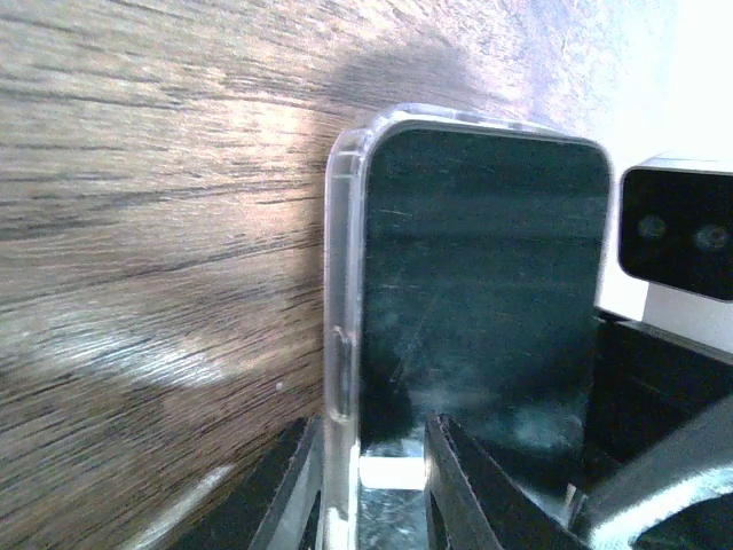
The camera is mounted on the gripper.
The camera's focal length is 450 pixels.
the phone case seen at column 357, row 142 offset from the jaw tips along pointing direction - 17 millimeters
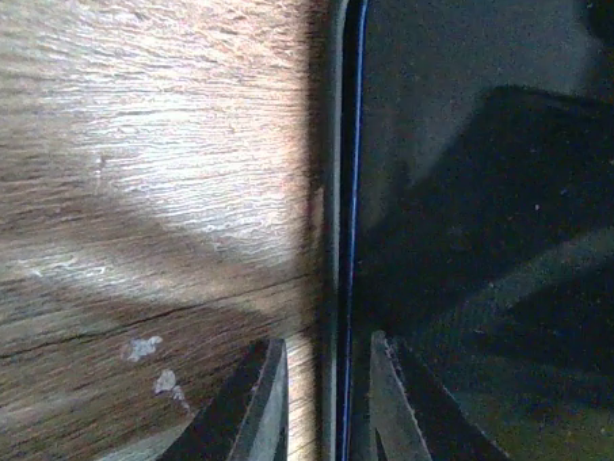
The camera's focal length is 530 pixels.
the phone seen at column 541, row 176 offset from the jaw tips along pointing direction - 7 millimeters
